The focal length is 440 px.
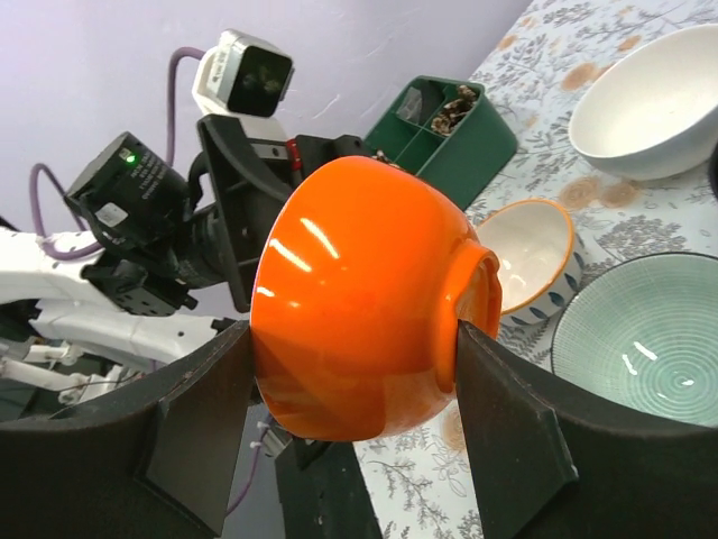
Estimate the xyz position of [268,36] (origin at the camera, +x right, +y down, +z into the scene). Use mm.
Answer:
(-136, -355, 654)

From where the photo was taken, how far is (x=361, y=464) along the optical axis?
0.437m

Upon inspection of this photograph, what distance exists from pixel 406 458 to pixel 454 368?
0.288m

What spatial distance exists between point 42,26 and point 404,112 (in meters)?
0.502

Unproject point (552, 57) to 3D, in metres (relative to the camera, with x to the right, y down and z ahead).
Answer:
(0.246, -0.276, 0.557)

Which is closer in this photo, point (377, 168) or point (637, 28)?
point (377, 168)

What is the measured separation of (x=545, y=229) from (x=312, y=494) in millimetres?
359

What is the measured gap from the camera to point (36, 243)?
15.52 inches

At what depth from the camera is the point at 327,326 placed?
13.4cm

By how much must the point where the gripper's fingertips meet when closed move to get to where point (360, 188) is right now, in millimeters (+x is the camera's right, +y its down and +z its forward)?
(2, -49, 2)

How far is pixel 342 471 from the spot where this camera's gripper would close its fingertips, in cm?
35.7

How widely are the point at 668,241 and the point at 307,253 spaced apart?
0.300 meters

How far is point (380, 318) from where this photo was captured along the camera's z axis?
135mm

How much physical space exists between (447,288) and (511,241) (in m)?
0.291

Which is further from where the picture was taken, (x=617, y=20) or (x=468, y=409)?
(x=617, y=20)

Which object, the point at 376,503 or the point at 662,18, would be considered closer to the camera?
the point at 376,503

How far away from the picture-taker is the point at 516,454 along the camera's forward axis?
8.6cm

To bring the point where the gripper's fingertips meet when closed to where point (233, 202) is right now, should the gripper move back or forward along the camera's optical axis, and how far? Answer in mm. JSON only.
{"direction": "forward", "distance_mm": 71}

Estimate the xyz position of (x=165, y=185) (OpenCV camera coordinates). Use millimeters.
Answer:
(-123, -56, 279)

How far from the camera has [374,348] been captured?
5.30 inches

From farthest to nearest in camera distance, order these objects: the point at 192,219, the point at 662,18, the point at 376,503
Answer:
the point at 662,18 > the point at 376,503 > the point at 192,219

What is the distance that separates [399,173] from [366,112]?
0.620 meters

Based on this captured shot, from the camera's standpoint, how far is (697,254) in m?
0.238

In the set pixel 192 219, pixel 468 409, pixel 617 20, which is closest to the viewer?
pixel 468 409

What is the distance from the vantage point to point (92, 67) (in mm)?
614

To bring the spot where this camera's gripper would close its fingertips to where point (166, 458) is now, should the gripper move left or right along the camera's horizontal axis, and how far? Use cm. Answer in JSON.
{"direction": "left", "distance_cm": 3.3}

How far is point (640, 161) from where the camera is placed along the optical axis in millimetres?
303
